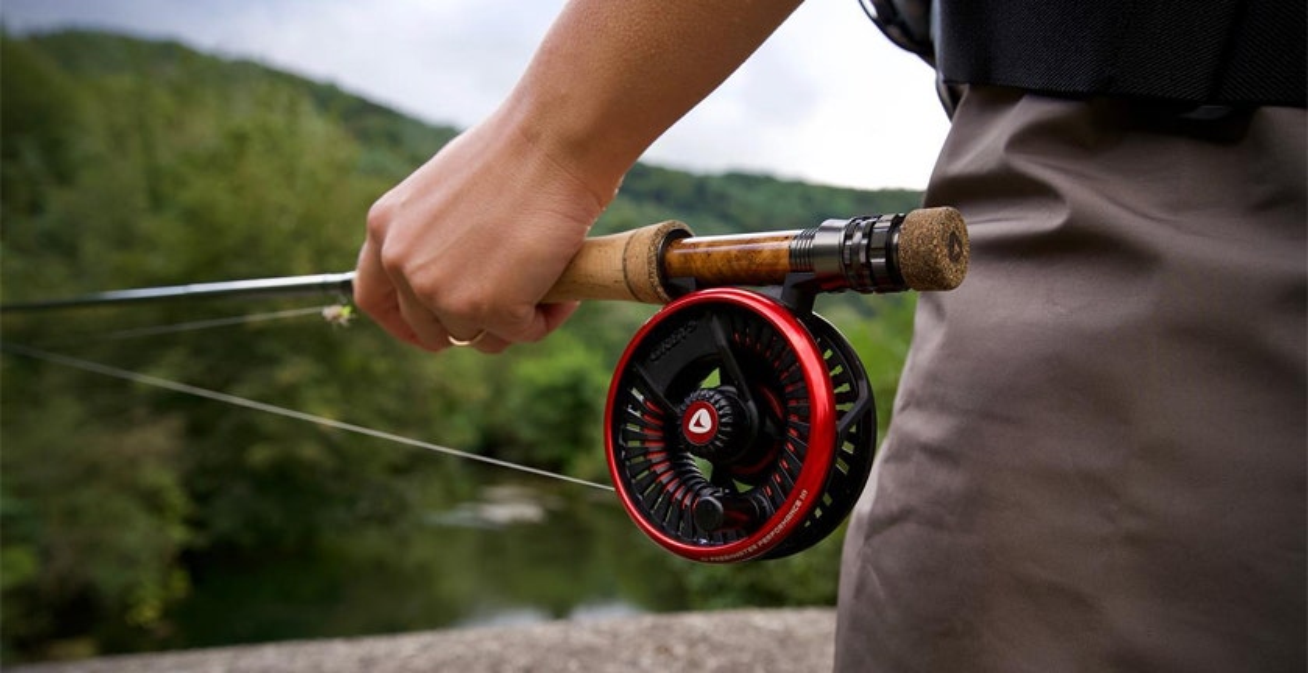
[request] how far away is the fly reel seen at (750,374) from the camera in this shot
[millimeters]
[reply] 489 mm.
